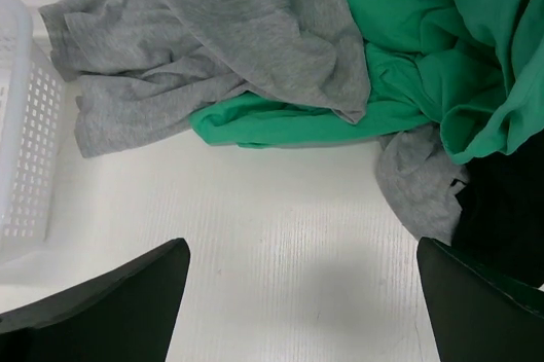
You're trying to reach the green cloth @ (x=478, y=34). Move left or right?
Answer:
Right
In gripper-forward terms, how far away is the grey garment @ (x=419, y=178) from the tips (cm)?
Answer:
18.2cm
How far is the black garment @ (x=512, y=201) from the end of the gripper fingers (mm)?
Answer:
264mm
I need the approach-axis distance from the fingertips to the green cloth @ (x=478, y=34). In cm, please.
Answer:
16.0cm
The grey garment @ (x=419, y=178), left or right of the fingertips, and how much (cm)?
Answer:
11.2cm right
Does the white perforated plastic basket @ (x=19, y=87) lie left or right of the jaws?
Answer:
Left
